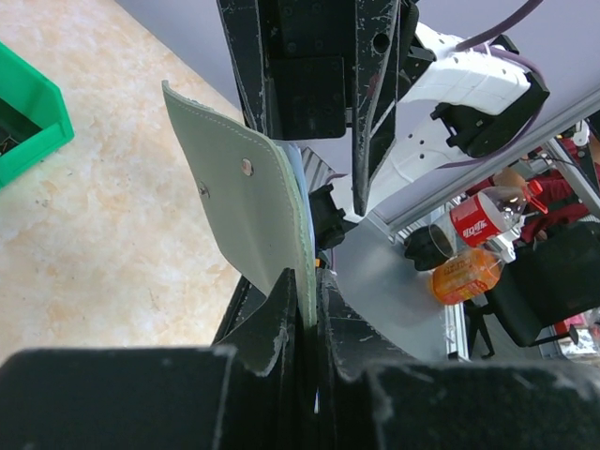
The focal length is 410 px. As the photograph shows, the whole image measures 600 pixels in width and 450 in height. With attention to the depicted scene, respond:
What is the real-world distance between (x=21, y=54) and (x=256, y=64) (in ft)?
1.788

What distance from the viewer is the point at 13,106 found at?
49.9cm

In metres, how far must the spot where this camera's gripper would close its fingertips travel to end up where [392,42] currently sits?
0.130

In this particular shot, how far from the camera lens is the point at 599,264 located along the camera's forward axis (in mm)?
2456

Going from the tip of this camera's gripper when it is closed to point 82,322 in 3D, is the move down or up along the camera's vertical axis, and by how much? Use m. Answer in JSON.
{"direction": "down", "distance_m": 0.088}

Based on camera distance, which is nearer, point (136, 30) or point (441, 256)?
point (136, 30)

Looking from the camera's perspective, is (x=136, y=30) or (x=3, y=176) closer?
(x=3, y=176)

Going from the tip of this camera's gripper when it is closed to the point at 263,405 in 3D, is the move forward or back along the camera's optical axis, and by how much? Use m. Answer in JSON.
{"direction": "back", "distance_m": 0.102}

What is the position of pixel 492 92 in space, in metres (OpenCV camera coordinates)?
(0.211, -0.146, 0.438)

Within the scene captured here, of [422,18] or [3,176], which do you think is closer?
[3,176]

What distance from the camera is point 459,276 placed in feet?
3.138

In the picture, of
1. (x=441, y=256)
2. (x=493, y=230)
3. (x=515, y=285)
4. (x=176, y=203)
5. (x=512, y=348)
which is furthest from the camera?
(x=512, y=348)

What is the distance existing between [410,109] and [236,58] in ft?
2.344

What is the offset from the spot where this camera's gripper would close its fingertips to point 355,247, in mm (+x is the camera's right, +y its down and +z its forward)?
(119, 29, 733)

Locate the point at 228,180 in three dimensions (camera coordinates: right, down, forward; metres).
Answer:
(-0.030, -0.019, 0.171)

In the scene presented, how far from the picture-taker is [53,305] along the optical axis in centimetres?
43.6

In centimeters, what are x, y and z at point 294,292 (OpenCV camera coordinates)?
(-0.1, 1.9, 11.6)

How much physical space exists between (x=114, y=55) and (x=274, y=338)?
74.8 cm

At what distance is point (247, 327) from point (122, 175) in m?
0.550

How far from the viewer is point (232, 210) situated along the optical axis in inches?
7.16

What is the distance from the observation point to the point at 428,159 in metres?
0.553

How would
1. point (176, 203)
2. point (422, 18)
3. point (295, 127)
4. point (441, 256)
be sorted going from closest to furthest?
point (295, 127) < point (176, 203) < point (422, 18) < point (441, 256)

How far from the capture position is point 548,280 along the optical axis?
8.413 feet

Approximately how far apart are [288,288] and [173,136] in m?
0.627

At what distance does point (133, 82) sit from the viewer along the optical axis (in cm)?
68.5

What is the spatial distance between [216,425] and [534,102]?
535 millimetres

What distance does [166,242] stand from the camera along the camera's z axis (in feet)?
1.878
